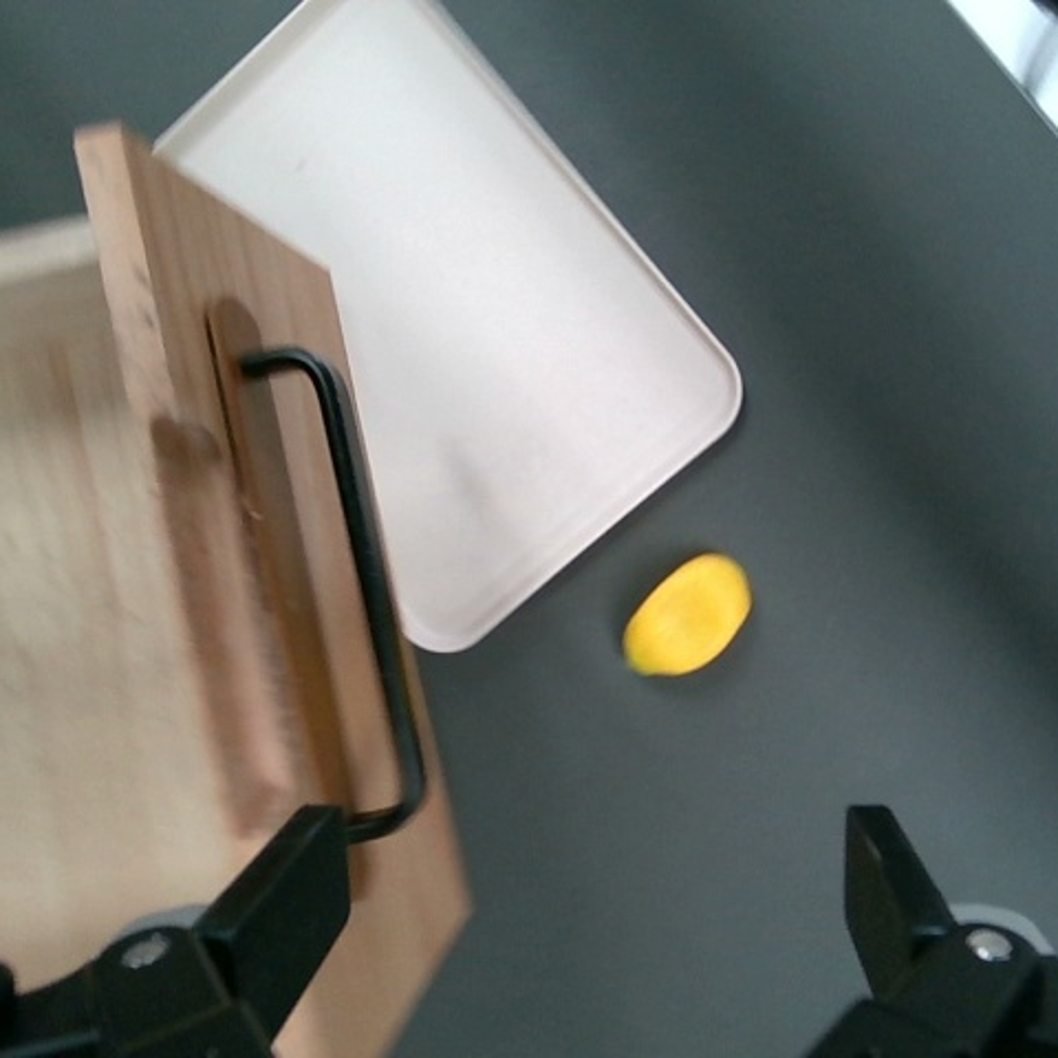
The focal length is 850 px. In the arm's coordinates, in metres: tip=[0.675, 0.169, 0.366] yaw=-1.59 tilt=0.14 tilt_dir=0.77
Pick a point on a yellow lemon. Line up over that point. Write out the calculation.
Yellow lemon: pixel (691, 616)
Spot straight below the gripper: (687, 604)
Error right in the image ≈ 0.002 m
Error up in the image ≈ -0.007 m
Image right, in the arm's axes = (cos(yaw), sin(yaw)) = (cos(-1.59), sin(-1.59)) = (-0.019, -1.000)
Image up, in the arm's axes = (-sin(yaw), cos(yaw)) = (1.000, -0.019)
Move = error right × image right + error up × image up = 0.002 × (-0.019, -1.000) + (-0.007) × (1.000, -0.019) = (-0.007, -0.002) m
Goal = tip + move = (0.675, 0.169) + (-0.007, -0.002) = (0.668, 0.167) m
Distance to move = √((-0.007)² + (-0.002)²) = 0.007 m
Lined up before moving (within 0.02 m)? 0.007 < 0.02, so yes
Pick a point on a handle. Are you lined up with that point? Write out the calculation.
Handle: pixel (270, 362)
Spot straight below the gripper: (687, 604)
Error right in the image ≈ -0.125 m
Error up in the image ≈ 0.108 m
Image right, in the arm's axes = (cos(yaw), sin(yaw)) = (cos(-1.59), sin(-1.59)) = (-0.019, -1.000)
Image up, in the arm's axes = (-sin(yaw), cos(yaw)) = (1.000, -0.019)
Move = error right × image right + error up × image up = -0.125 × (-0.019, -1.000) + 0.108 × (1.000, -0.019) = (0.110, 0.123) m
Goal = tip + move = (0.675, 0.169) + (0.110, 0.123) = (0.785, 0.292) m
Distance to move = √(0.110² + 0.123²) = 0.165 m
Lined up (within 0.02 m)? 0.165 ≥ 0.02, so no
